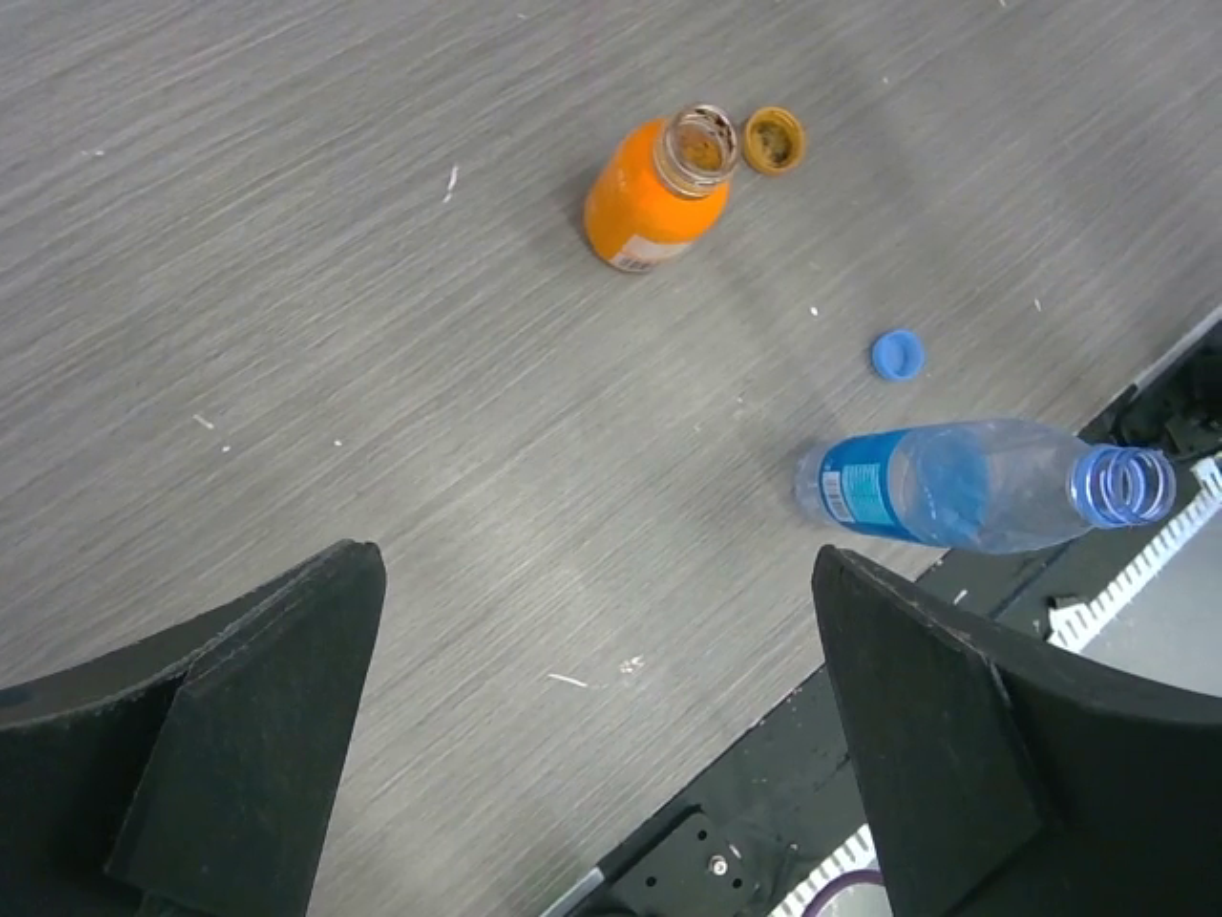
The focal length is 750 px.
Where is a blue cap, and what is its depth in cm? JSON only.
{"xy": [898, 354], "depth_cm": 50.5}
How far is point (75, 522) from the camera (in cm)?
37.2
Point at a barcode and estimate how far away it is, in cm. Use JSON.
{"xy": [833, 495], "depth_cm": 43.2}
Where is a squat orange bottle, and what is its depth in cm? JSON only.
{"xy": [659, 191], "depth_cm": 36.7}
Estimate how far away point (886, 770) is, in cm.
11.3
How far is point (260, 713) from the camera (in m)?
0.098
